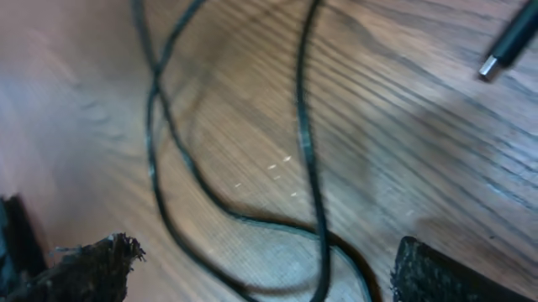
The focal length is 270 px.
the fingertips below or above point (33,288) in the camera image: Above.
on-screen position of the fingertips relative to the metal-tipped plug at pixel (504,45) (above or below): Below.
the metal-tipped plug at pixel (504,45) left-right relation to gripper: Right.
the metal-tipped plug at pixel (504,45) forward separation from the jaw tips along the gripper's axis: 4 cm.
